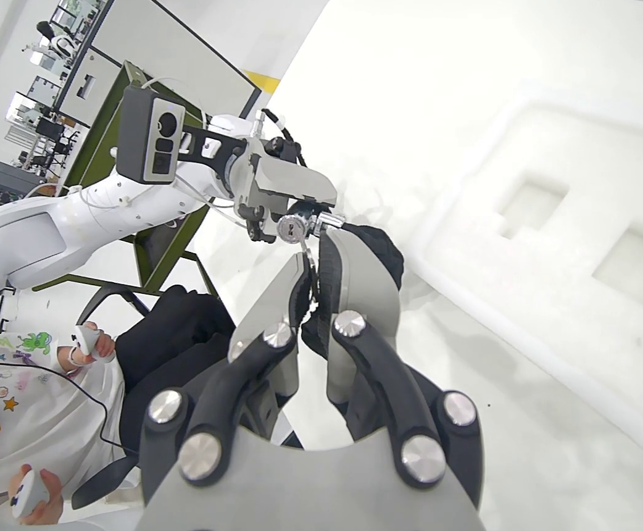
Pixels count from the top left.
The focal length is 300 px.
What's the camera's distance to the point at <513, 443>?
24.2 cm.
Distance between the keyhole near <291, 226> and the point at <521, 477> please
27.7 cm.
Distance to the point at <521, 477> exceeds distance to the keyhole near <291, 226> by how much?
4.8 cm.
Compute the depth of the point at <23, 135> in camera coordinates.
415.2 cm.
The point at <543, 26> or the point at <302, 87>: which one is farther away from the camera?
The point at <302, 87>.
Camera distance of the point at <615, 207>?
20.1 cm.
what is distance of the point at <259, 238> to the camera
25.6 cm.
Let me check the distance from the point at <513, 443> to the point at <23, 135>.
654.5 cm.
